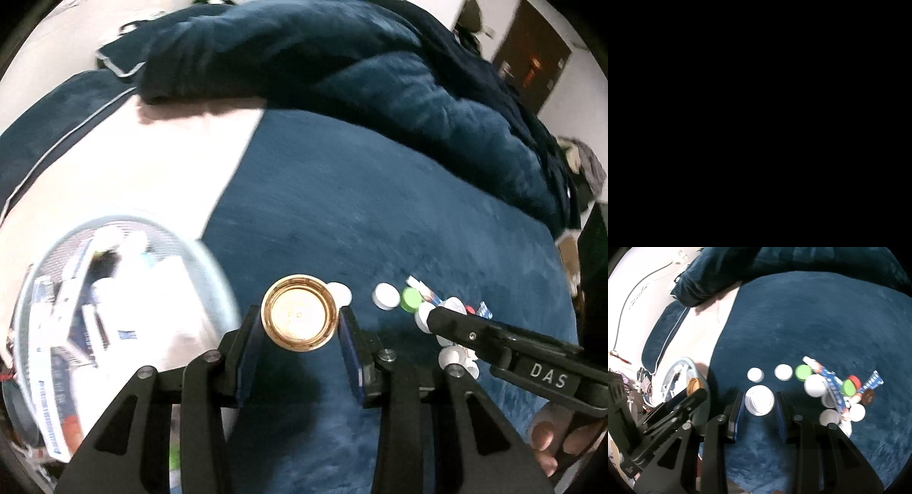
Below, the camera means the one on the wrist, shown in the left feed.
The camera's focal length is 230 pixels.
- I want to know how far the dark bunched quilt at pixel (342, 76) is from the gold lid at pixel (301, 323). Use centimeters.
- About 50.9 centimeters.
- Which is farther from the spot the photo was taken from, the blue blanket at pixel (342, 209) or the dark bunched quilt at pixel (342, 76)?
- The dark bunched quilt.
- Tell me which of the basket at pixel (213, 273) and the gold lid at pixel (301, 323) sits nearer to the lens.
- The gold lid.
- Please tell me the depth of the pale sheet at pixel (133, 171) as seen from the camera. Use centimeters.
- About 30.4 centimeters.
- What is the distance between the camera and the surface at (351, 420)? Use centimeters.
- About 18.7 centimeters.
